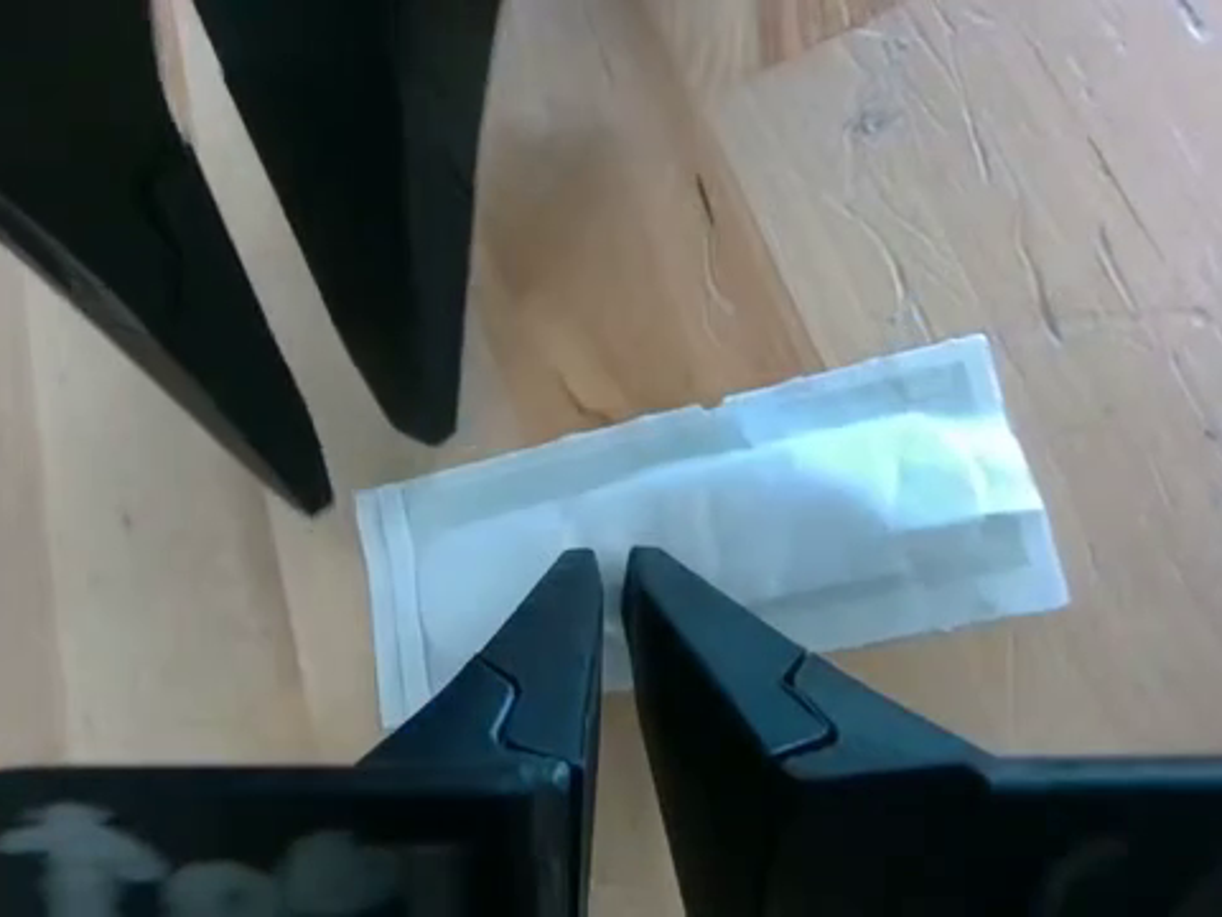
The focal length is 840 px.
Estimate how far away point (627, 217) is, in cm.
12.2
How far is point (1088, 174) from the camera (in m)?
0.103
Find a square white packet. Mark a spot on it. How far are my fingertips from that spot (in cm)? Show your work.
Where the fingertips would meet: at (635, 595), depth ≈ 10.9 cm
Square white packet: at (838, 492), depth ≈ 10.3 cm
Ahead = object depth - fingertip depth = 10.3 - 10.9 = -0.6 cm
Right of the fingertips ≈ 2.5 cm
Down from the fingertips ≈ -1.4 cm
Straight-line distance = √(ahead² + right² + down²) = √((-0.6)² + 2.5² + (-1.4)²) = 2.9 cm
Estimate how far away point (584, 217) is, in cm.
12.4
